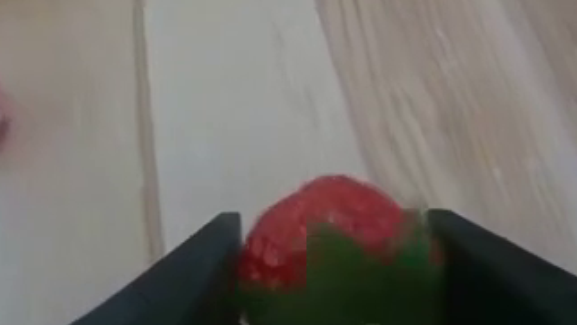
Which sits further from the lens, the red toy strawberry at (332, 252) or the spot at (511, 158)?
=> the spot at (511, 158)
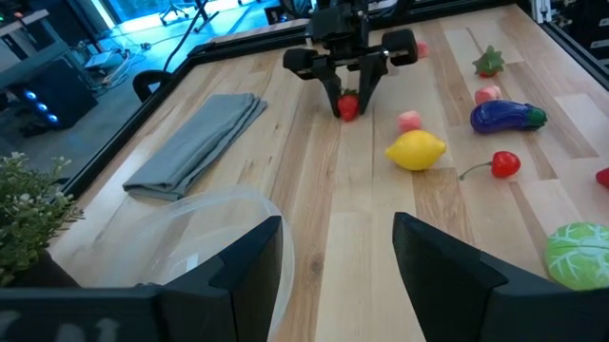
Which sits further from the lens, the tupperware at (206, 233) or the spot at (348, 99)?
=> the spot at (348, 99)
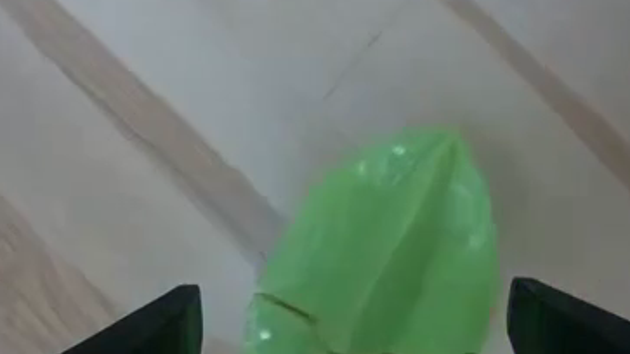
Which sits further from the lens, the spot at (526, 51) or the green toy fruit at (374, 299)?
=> the spot at (526, 51)
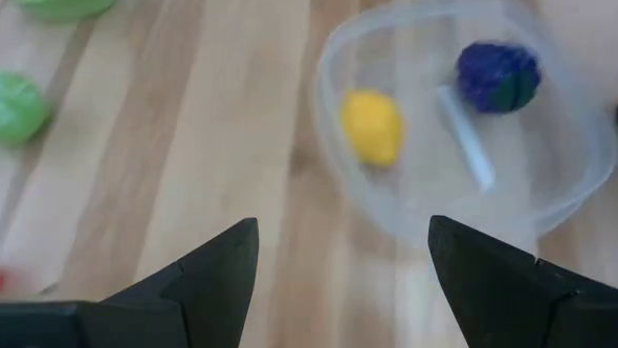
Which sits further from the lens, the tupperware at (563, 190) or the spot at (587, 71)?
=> the spot at (587, 71)
